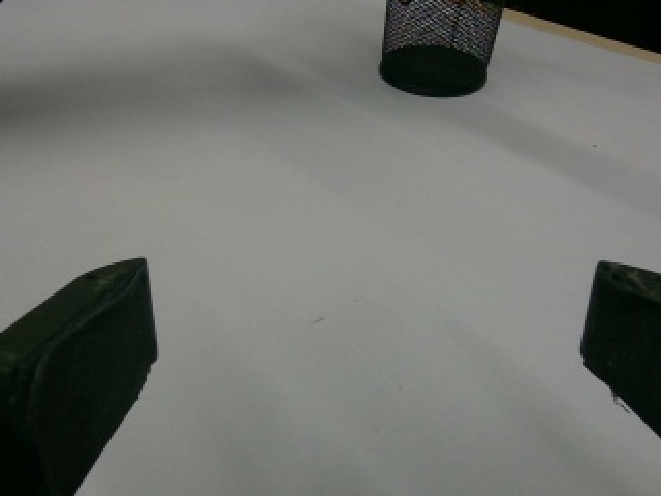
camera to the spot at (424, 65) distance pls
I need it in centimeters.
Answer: The spot at (424, 65) sits about 31.5 cm away.
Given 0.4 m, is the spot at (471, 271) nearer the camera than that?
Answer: yep
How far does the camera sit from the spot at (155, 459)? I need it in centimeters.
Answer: The camera is 14.1 cm from the spot at (155, 459).
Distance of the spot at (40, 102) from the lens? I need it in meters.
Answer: Looks like 0.312 m.
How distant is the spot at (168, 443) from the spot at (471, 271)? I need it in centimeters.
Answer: 13.9 cm
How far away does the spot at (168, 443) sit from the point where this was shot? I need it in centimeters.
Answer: It's about 14.5 cm away.
